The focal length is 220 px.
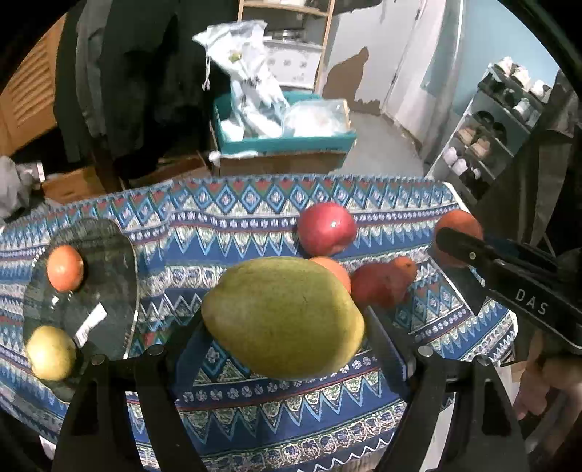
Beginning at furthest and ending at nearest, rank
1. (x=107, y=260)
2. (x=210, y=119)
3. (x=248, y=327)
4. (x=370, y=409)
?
(x=210, y=119) > (x=107, y=260) > (x=370, y=409) > (x=248, y=327)

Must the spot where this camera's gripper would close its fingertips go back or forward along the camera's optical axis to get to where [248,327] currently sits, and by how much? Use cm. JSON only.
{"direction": "back", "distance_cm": 4.8}

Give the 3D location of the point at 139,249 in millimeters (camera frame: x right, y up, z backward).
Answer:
(-203, -6, -252)

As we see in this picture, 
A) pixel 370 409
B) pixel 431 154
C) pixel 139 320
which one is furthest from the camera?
pixel 431 154

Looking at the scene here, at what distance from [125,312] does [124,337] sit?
31mm

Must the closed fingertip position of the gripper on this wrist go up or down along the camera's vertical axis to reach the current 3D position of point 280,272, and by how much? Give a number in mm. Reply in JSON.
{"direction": "up", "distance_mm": 23}

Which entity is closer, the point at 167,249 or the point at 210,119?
the point at 167,249

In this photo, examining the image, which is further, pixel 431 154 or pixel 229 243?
pixel 431 154

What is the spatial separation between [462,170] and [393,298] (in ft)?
3.608

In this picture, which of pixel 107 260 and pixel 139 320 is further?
pixel 107 260

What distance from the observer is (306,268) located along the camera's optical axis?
97mm

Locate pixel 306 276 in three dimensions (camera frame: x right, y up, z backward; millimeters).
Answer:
(7, -13, -93)

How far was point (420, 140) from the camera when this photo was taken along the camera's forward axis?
1.384 meters

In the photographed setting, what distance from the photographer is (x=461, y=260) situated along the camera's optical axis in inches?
4.72

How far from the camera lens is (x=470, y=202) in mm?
899

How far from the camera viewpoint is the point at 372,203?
1.186 feet

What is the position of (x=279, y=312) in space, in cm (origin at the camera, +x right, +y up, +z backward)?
(-0.4, -2.6, -8.4)

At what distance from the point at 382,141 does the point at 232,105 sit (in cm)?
120.8

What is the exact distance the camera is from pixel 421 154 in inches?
50.61

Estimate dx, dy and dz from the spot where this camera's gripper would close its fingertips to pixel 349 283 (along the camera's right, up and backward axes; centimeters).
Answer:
(6.6, -0.7, -10.3)

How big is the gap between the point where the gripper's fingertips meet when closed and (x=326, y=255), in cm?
14.7

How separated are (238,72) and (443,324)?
621 millimetres

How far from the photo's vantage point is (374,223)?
34.8cm

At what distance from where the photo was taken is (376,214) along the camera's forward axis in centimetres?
35.7

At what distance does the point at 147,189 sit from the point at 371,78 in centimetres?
179.3

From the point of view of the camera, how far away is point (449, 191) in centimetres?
40.9

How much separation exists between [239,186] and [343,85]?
5.230 feet
